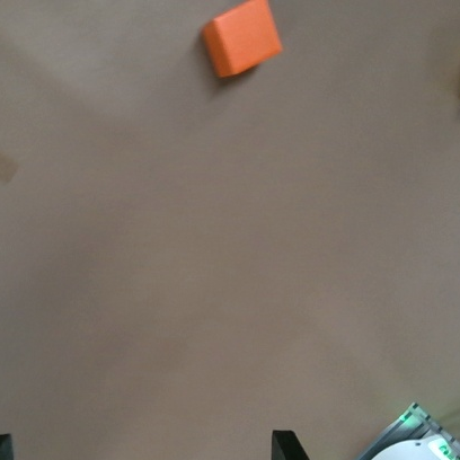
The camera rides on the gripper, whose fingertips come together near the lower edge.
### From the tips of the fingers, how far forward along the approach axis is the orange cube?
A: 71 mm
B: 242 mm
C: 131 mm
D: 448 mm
B: 242 mm

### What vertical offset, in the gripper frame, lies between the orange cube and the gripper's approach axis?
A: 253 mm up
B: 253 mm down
A: 253 mm up

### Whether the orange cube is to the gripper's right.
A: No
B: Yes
B: Yes

